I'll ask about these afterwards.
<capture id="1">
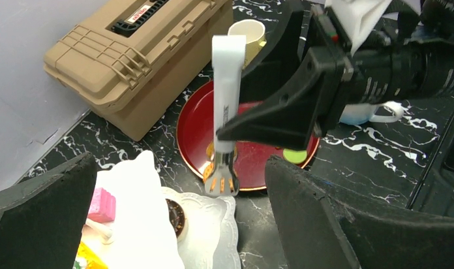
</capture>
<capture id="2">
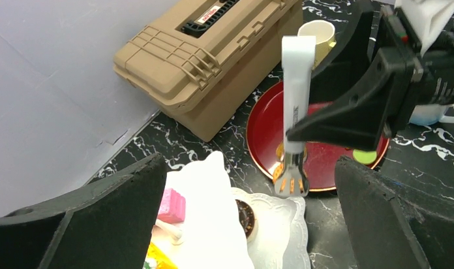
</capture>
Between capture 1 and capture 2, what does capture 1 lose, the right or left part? left
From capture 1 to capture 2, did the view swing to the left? yes
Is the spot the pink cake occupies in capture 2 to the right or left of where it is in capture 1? right
